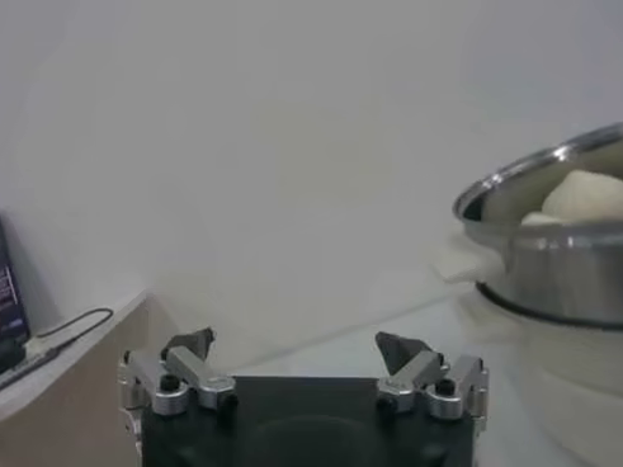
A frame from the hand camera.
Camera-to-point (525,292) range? 12.3 in
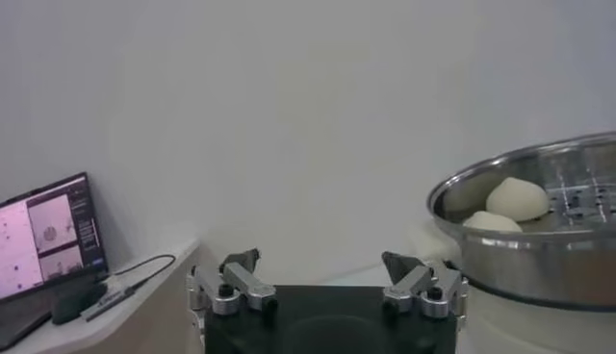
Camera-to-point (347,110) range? 27.6 in
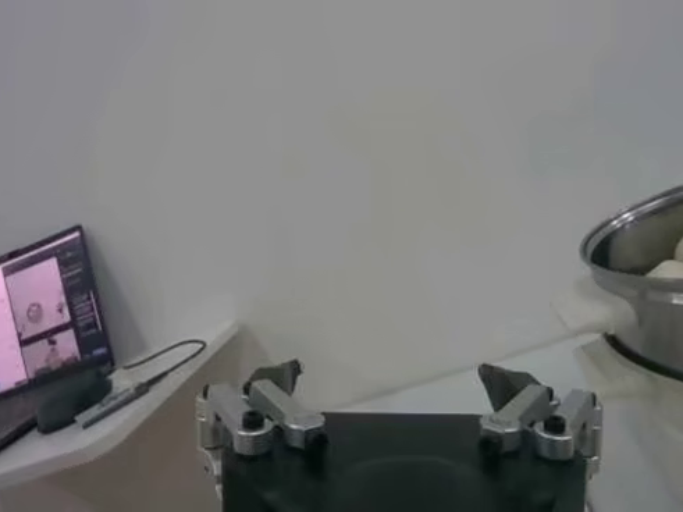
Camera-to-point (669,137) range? 23.7 in
